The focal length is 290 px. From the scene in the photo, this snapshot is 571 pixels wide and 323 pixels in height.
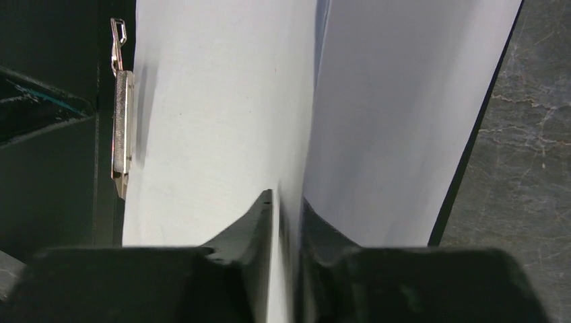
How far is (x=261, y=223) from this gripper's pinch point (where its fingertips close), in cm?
5.3

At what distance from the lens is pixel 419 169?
0.157 meters

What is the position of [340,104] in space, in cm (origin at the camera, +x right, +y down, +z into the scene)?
(3.1, -3.2, 16.2)

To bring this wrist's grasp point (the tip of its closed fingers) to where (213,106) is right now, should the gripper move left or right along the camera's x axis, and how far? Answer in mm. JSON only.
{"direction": "left", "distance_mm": 44}

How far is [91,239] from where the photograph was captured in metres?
0.256

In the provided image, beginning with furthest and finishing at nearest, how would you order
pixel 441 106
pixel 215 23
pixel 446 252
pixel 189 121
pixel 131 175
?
pixel 131 175 > pixel 189 121 > pixel 215 23 > pixel 441 106 > pixel 446 252

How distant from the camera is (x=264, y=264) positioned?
9.4cm

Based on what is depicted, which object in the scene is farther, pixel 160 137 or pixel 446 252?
pixel 160 137

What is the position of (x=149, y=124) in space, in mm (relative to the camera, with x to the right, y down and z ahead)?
(-98, -28, 210)

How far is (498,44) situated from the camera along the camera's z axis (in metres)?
0.137

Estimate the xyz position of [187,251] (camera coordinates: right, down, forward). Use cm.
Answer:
(-1.1, 1.0, 3.4)

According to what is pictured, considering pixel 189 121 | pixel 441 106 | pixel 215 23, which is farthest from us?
pixel 189 121

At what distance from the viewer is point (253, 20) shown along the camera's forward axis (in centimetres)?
16.9

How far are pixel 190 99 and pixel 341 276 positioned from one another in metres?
0.179

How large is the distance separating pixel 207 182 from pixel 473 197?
162 millimetres

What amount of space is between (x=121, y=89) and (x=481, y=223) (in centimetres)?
23.6

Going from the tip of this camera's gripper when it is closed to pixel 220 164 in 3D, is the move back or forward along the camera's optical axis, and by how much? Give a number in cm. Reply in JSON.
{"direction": "forward", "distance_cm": 4.6}

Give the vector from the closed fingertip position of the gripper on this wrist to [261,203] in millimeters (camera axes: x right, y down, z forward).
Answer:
(-8, 0, -29)

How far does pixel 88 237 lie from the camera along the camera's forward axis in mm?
257

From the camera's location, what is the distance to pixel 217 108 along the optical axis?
18.8cm

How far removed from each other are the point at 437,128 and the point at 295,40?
3.54 inches

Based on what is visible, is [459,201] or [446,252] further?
[459,201]

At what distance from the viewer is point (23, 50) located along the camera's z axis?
0.787ft

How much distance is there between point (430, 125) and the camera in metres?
0.151

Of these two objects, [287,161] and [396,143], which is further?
[287,161]

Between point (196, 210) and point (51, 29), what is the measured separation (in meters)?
0.184

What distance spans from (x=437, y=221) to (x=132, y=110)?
0.697 ft
